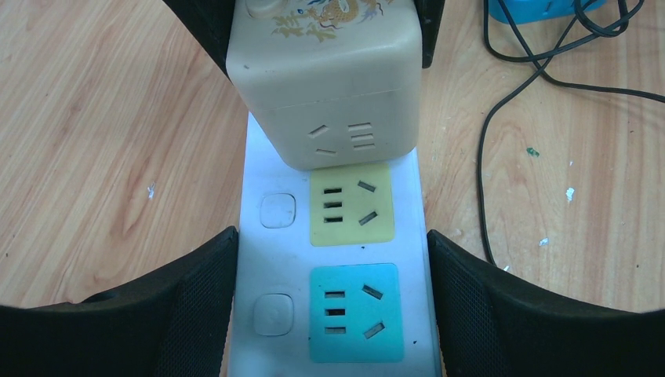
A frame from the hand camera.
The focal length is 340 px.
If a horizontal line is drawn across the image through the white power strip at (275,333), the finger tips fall above it.
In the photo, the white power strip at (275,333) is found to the left of the gripper.
